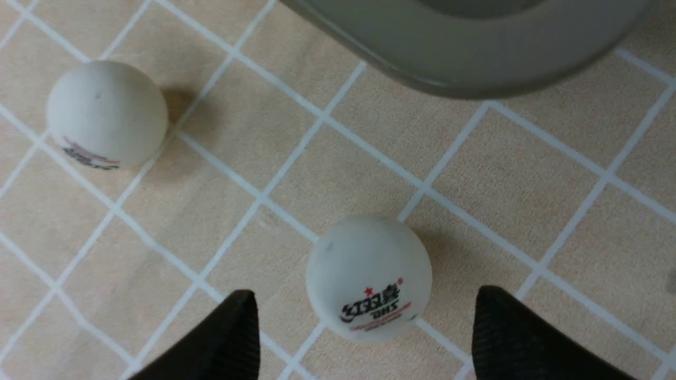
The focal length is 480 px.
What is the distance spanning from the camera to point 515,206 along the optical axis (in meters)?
0.167

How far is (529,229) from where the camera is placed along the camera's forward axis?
0.165 m

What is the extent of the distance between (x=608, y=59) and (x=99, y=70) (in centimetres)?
17.7

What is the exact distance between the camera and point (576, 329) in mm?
158

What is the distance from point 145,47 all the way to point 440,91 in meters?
0.157

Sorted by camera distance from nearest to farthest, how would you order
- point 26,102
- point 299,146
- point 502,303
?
point 502,303 < point 299,146 < point 26,102

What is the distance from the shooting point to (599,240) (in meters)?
0.161

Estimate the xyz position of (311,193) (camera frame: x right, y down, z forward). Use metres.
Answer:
(-0.014, -0.002, 0.180)

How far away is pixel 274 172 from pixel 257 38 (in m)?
0.056

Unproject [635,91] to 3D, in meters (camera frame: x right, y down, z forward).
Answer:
(0.099, -0.037, 0.167)

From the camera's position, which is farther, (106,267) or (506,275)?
(106,267)

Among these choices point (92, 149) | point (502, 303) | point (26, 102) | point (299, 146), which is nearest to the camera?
point (502, 303)

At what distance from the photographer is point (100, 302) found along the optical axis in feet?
0.612

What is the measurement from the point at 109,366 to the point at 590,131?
19.6cm

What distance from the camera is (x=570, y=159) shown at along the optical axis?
6.56 inches

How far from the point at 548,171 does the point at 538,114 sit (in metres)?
0.021

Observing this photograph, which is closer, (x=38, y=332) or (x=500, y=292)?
(x=500, y=292)

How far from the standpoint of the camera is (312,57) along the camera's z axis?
189 mm

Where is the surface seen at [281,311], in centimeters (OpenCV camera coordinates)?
(-2.4, 4.1, 17.5)

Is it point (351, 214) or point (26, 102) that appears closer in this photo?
point (351, 214)

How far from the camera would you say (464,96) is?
0.091 m

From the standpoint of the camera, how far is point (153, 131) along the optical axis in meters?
0.172

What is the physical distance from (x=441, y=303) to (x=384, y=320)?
38 mm
